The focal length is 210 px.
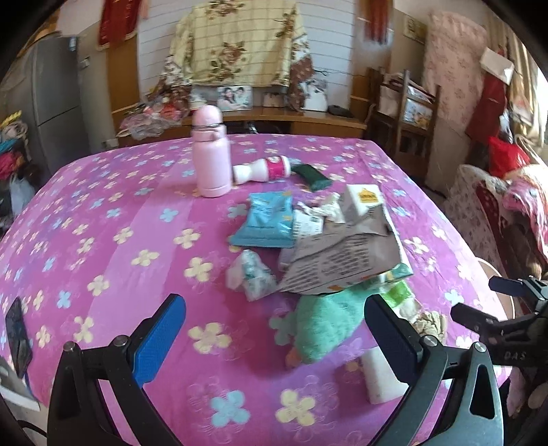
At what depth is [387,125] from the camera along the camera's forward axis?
119.8cm

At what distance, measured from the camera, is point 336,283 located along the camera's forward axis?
166mm

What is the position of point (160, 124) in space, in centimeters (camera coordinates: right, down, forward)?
(-76.2, -74.8, 112.2)

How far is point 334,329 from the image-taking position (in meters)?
0.162

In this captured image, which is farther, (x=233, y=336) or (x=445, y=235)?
(x=445, y=235)

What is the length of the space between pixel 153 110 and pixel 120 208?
1.244 meters

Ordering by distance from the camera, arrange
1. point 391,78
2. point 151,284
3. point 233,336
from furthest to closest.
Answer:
point 391,78
point 151,284
point 233,336

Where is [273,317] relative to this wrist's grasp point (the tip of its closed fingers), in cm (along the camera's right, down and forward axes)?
(0.1, 5.4, 8.6)

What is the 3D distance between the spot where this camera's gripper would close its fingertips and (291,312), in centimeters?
10.6

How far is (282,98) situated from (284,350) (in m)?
1.684

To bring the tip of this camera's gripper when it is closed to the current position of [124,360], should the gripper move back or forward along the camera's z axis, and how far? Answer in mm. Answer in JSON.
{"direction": "back", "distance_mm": 80}

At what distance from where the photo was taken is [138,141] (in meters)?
1.134

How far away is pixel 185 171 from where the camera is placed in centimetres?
47.4

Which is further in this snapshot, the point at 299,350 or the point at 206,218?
the point at 206,218

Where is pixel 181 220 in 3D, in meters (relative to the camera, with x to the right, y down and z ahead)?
(-0.156, -0.027, 0.332)

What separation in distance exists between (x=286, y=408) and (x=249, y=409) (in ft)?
0.112

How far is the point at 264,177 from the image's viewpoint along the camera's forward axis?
0.410 m

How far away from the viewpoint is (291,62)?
104.7cm

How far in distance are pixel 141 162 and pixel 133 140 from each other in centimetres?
93.8

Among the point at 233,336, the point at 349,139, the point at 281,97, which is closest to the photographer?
the point at 233,336

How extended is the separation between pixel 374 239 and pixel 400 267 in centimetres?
7.0

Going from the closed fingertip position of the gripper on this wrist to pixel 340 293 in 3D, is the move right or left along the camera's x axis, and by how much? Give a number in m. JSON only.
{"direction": "right", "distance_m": 0.064}

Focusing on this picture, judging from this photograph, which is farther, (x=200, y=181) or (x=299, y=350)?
(x=200, y=181)

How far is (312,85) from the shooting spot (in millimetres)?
1335

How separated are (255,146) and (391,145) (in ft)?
3.749

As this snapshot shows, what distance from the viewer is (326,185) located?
0.419m

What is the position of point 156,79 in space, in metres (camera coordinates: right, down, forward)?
(-0.933, -1.248, 1.136)
